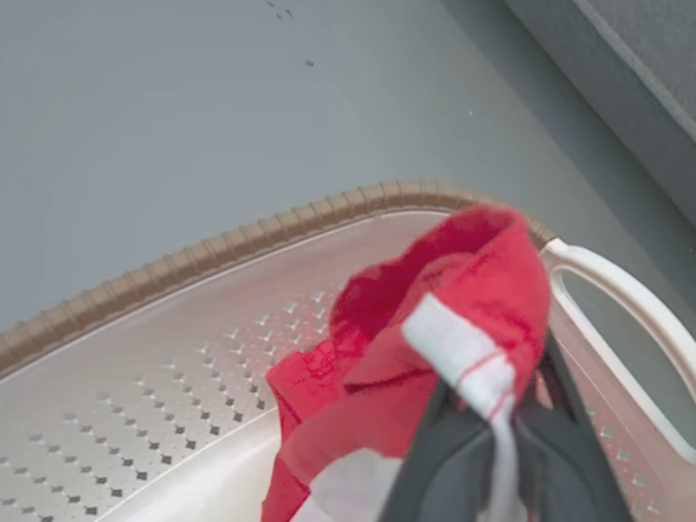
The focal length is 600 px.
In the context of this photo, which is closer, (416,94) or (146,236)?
(146,236)

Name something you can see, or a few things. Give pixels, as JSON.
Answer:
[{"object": "garment", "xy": [488, 271]}]

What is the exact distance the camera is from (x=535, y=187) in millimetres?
431

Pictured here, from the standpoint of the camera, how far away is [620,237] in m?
0.416

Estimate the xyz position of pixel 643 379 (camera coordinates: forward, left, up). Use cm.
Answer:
(36.7, -19.7, -8.0)

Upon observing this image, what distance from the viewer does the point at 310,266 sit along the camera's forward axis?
0.244 metres

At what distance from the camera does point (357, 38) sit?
1.581 feet

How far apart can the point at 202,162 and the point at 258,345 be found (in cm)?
19.1

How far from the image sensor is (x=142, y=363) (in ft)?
0.762

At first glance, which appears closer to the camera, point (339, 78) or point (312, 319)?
point (312, 319)

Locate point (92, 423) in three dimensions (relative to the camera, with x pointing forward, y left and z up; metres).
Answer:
(0.239, 0.092, -0.060)

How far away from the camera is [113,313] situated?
0.687ft

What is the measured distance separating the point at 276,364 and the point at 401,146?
213 millimetres

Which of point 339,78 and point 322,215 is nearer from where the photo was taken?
point 322,215

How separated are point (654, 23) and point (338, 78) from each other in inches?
9.09

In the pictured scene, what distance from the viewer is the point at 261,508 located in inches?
12.15

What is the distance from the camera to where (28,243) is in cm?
38.8

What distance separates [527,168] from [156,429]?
30.8 cm
